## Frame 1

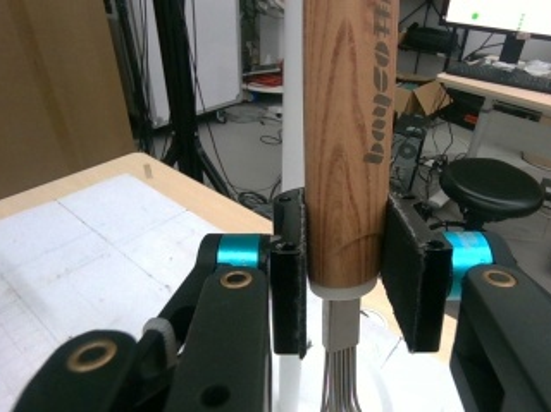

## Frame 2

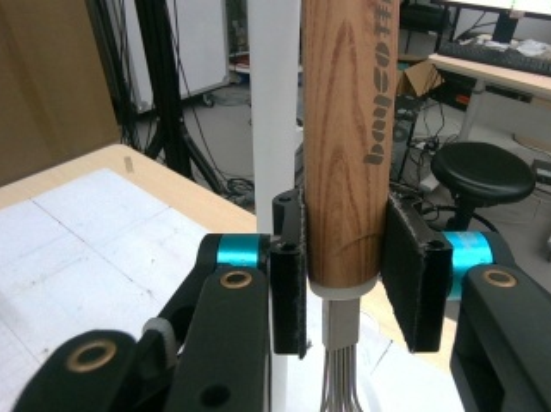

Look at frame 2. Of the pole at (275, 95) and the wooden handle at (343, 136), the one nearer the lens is the wooden handle.
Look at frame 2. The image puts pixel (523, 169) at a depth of 1101 millimeters.
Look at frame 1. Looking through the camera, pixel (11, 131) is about 1669 millimeters away.
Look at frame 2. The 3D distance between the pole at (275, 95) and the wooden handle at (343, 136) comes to 58 millimeters.
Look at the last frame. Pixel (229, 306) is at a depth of 64 millimeters.
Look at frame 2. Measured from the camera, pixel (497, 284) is 65 millimeters away.
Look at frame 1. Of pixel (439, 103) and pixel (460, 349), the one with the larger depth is pixel (439, 103).
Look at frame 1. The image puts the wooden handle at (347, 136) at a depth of 89 millimeters.
